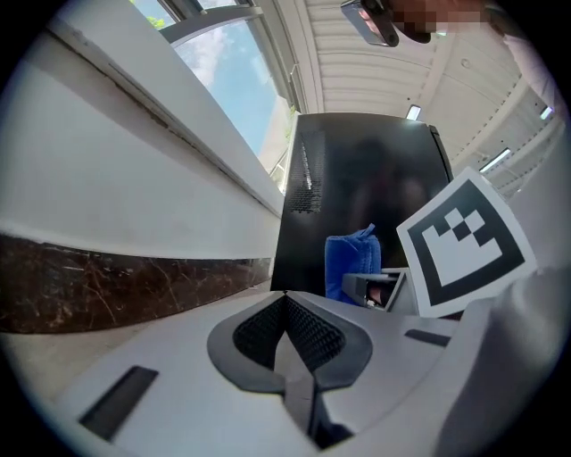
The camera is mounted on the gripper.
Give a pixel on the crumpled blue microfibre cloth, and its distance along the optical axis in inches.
[352, 260], 7 inches
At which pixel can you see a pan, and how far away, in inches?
not in view
